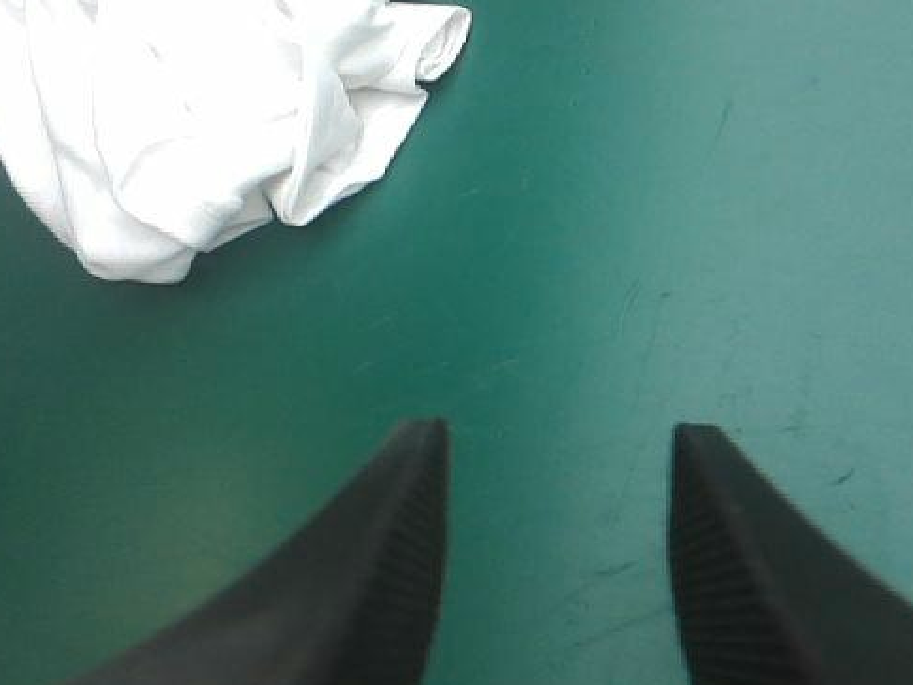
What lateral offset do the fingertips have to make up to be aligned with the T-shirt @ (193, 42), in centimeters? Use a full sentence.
The lateral shift required before the jaws line up with the T-shirt @ (193, 42) is 14.6 centimeters to the left.

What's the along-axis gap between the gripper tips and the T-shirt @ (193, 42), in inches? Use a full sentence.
The along-axis distance from the fingertips to the T-shirt @ (193, 42) works out to 11.1 inches.

